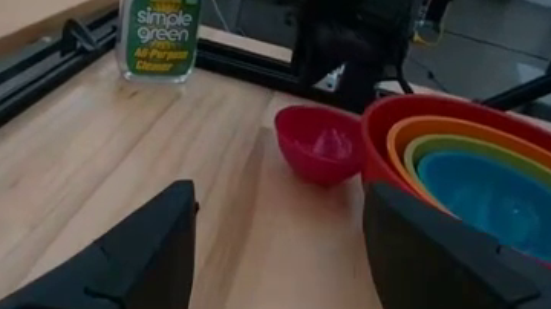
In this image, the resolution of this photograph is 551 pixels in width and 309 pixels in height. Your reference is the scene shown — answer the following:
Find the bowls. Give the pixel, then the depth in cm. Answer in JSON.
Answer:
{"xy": [518, 201], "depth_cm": 50.6}

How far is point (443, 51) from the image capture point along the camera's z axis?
3692 millimetres

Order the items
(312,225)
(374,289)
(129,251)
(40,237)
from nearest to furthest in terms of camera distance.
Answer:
(129,251)
(40,237)
(374,289)
(312,225)

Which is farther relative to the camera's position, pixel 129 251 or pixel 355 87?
pixel 355 87

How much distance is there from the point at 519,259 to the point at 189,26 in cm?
60.0

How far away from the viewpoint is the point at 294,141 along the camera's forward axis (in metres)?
0.549

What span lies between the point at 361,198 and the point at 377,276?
451 mm

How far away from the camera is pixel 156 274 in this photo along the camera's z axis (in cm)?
7.1

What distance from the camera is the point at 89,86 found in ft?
1.979

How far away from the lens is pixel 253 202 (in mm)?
494

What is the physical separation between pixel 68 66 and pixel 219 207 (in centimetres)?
29.1

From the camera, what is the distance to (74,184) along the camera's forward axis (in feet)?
1.469

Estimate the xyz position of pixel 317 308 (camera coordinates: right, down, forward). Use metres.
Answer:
(0.032, 0.121, 0.402)

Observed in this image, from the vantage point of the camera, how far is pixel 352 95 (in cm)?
71.0

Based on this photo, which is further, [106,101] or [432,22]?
[432,22]

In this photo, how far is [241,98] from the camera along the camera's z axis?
0.677m

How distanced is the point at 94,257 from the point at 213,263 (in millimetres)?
353

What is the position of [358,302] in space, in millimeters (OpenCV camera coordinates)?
(67, 120, 418)
